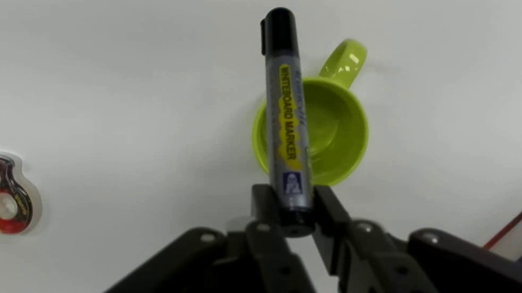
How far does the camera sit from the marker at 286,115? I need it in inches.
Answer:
7.1 in
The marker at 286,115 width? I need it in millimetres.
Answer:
18 mm
